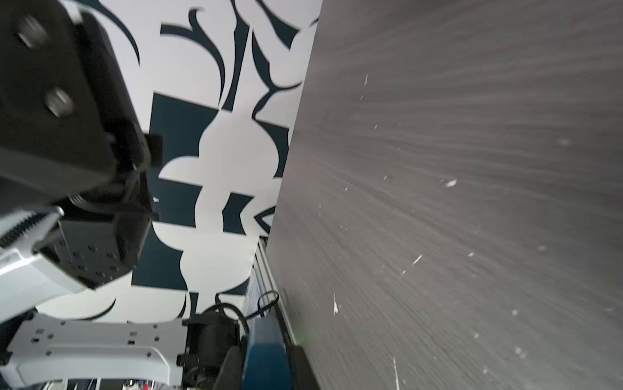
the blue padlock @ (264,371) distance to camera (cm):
7.5
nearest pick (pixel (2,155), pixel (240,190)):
pixel (2,155)
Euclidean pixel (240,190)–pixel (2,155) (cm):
59.2
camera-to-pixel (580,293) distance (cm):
14.2
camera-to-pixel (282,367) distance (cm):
7.8
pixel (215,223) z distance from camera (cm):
64.5
